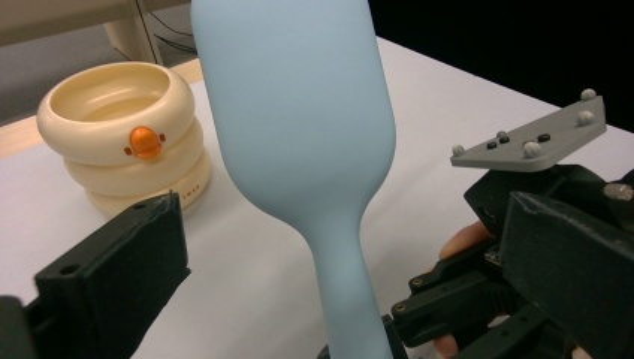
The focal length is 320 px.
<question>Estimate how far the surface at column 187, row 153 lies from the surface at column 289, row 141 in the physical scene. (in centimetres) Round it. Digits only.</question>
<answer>16</answer>
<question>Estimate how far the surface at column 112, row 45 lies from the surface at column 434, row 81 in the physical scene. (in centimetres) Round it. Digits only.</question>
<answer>224</answer>
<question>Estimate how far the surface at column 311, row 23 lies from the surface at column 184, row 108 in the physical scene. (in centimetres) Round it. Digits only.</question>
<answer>15</answer>
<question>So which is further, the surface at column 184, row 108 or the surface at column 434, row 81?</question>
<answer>surface at column 434, row 81</answer>
